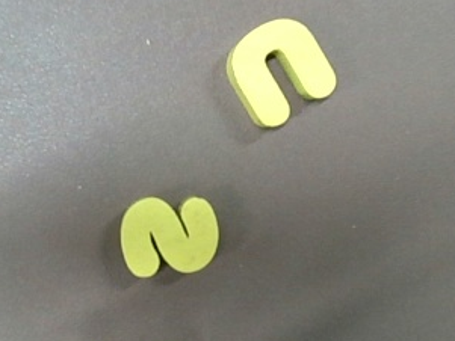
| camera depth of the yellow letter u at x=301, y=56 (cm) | 14.9 |
